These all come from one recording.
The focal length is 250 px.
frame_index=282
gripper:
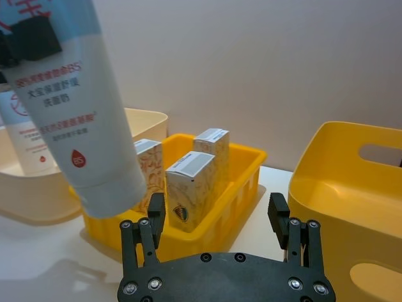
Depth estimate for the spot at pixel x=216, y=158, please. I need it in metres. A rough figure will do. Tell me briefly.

About 0.37m from the camera.

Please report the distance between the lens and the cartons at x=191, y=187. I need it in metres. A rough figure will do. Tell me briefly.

Maybe 0.26m.

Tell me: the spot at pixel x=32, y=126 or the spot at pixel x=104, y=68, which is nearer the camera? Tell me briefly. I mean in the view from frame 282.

Going with the spot at pixel x=104, y=68.

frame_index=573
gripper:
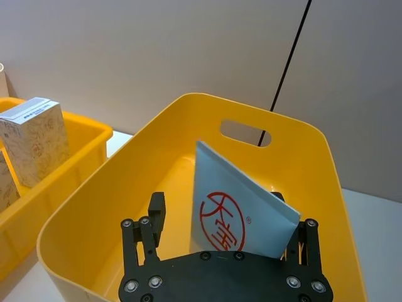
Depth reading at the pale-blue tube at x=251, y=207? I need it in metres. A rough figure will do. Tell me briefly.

It's roughly 0.13m from the lens.

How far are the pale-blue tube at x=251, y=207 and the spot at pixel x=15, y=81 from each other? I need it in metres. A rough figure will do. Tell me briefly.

Straight line: 0.51m.

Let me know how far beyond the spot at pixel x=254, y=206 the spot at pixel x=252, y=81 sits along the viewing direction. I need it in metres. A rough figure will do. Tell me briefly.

Looks like 0.23m.

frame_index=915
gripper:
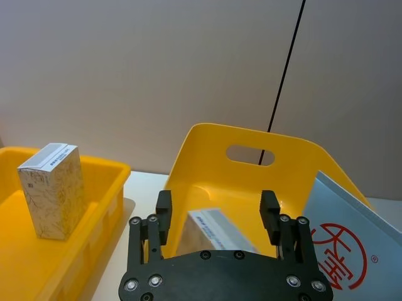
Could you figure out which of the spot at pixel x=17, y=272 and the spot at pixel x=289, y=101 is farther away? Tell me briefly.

Looks like the spot at pixel x=289, y=101.

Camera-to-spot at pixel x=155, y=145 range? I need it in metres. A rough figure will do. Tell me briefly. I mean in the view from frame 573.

Roughly 0.30m.

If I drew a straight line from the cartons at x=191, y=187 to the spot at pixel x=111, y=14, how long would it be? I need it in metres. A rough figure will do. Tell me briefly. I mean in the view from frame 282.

Straight line: 0.48m.

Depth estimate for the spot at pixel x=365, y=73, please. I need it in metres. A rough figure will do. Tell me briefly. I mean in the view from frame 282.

It's 0.39m away.

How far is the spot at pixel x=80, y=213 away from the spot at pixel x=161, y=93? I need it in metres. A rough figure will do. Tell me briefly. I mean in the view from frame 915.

0.21m or so.

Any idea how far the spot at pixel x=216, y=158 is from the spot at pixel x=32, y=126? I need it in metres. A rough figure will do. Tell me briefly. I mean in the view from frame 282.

It comes to 0.30m.

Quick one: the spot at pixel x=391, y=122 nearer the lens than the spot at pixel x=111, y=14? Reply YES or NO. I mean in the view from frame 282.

YES.

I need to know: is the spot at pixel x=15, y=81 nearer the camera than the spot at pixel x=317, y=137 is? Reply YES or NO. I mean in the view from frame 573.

NO.

